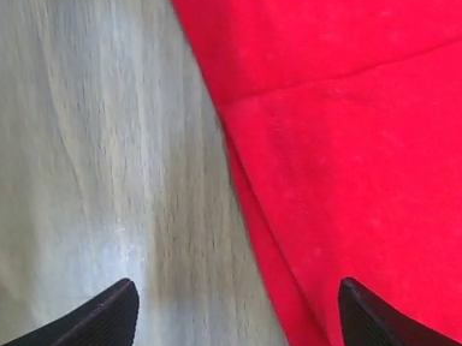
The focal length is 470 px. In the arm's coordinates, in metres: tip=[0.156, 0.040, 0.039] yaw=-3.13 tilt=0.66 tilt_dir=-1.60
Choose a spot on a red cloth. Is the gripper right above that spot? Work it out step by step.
Red cloth: pixel (422, 94)
Spot straight below the gripper: (235, 259)
Offset right in the picture ~ 0.069 m
Offset up in the picture ~ 0.060 m
Picture right, in the arm's axes = (cos(yaw), sin(yaw)) = (cos(-3.13), sin(-3.13)) = (-1.000, -0.012)
Picture up, in the arm's axes = (-sin(yaw), cos(yaw)) = (0.012, -1.000)
Move = offset right * picture right + offset up * picture up = 0.069 * (-1.000, -0.012) + 0.060 * (0.012, -1.000) = (-0.068, -0.061) m
New position = tip + move = (0.156, 0.040) + (-0.068, -0.061) = (0.088, -0.021) m
Length of the move = sqrt((-0.068)**2 + (-0.061)**2) = 0.091 m
Lined up (within 0.02 m)? 0.091 >= 0.02, so no
